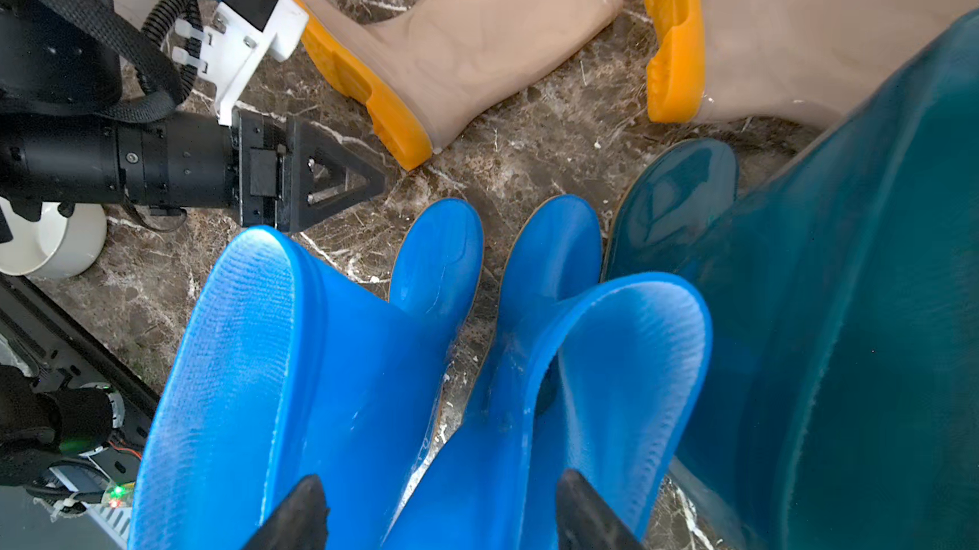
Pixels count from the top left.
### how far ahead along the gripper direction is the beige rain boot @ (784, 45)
32.0 centimetres.

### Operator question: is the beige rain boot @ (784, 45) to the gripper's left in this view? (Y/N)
N.

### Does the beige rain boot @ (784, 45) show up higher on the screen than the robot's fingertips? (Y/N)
Y.

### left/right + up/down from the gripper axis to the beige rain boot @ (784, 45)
29.7 centimetres to the right and 10.8 centimetres up.

